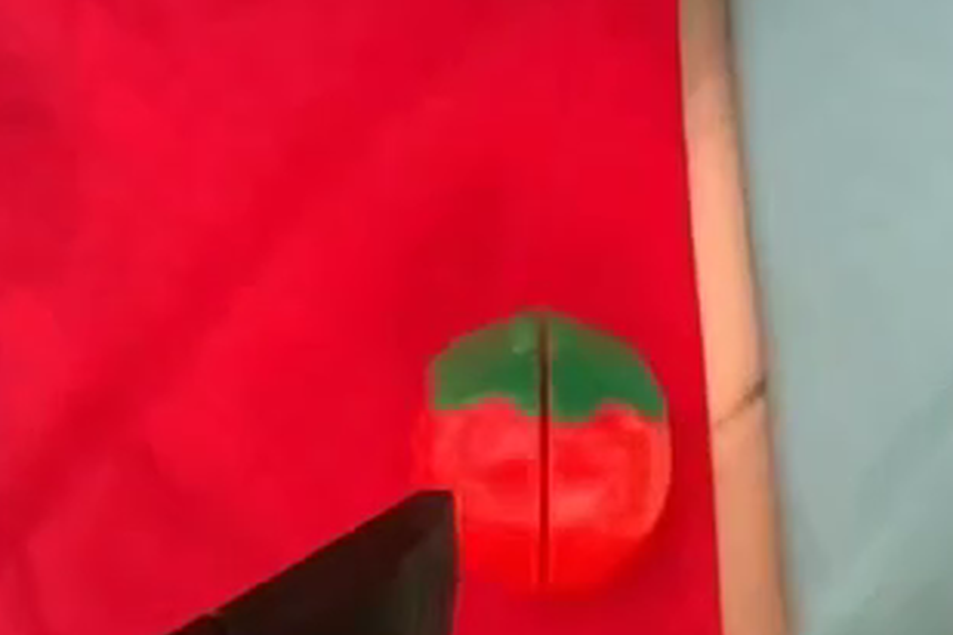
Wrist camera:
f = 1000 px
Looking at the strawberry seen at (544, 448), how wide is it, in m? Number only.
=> 0.038
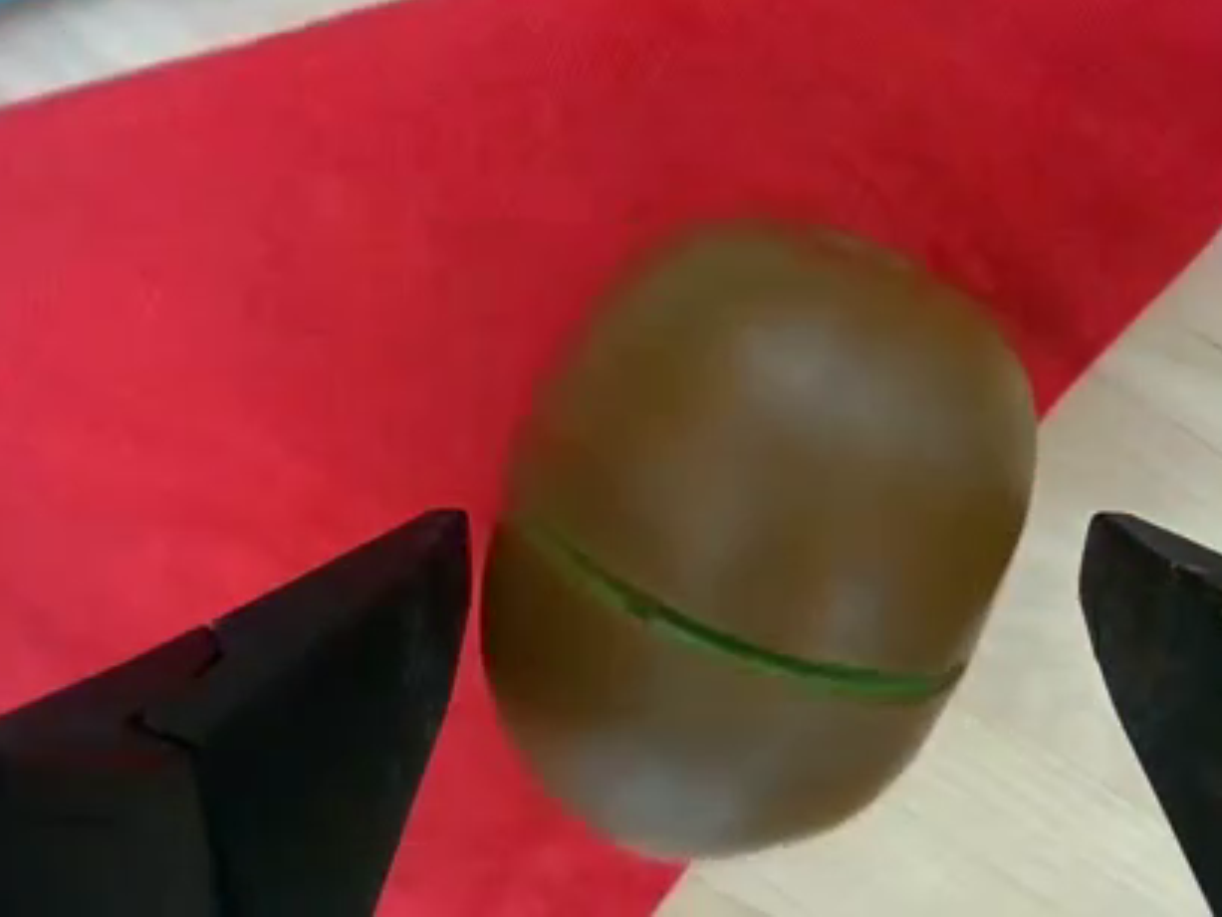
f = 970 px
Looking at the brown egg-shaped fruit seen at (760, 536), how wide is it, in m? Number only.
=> 0.048
